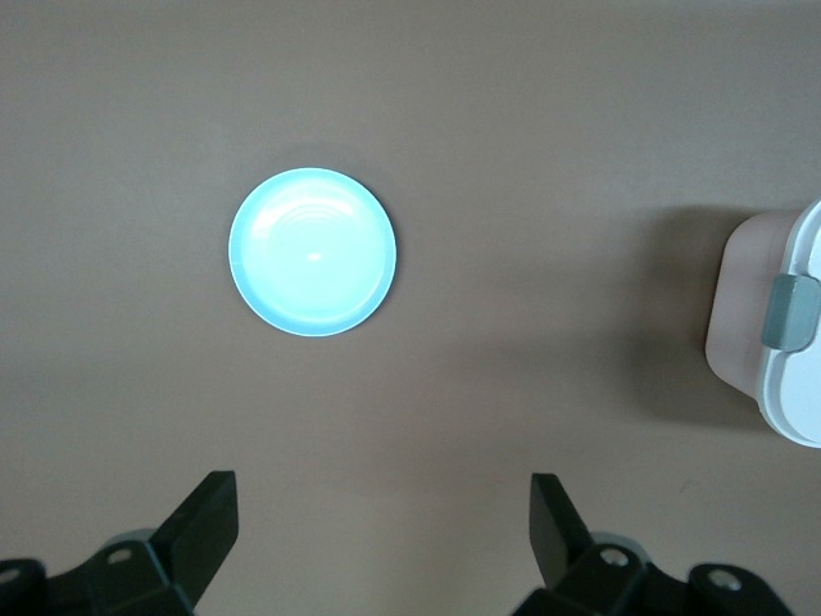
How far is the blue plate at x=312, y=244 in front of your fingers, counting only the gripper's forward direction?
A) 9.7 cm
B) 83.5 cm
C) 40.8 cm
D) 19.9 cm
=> C) 40.8 cm
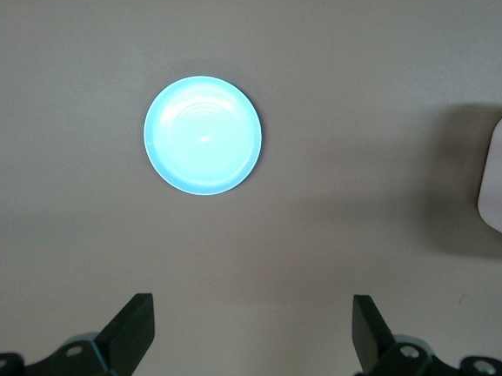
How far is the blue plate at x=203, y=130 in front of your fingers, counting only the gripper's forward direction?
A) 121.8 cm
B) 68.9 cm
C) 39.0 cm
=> C) 39.0 cm
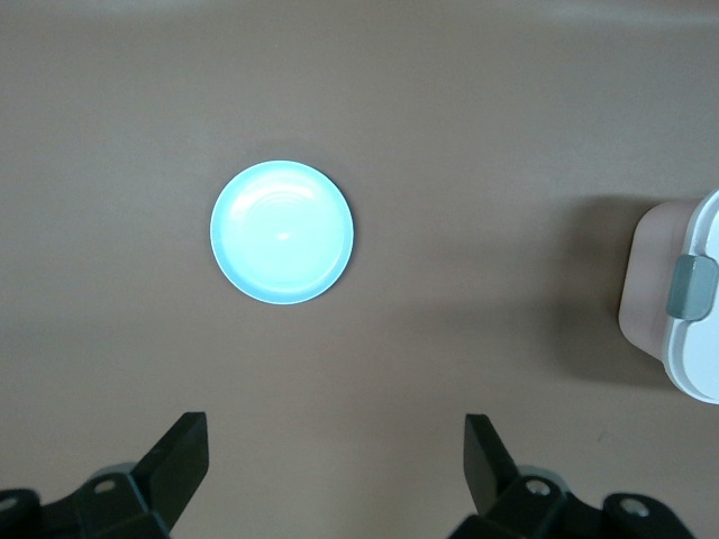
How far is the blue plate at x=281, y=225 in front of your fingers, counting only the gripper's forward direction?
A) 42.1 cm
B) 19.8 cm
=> A) 42.1 cm
